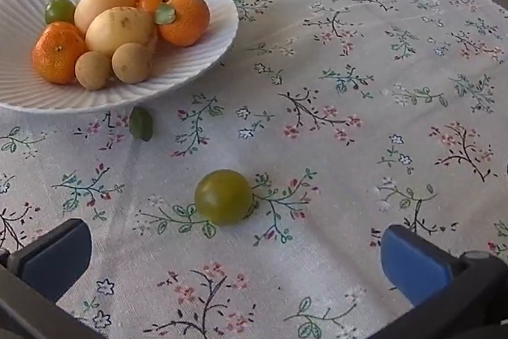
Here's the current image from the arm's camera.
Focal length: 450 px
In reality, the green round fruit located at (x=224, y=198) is 3.0 centimetres wide.
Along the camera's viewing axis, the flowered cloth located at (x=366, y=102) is 31.4 centimetres out.
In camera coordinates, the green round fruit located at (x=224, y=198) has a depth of 23.0 centimetres.
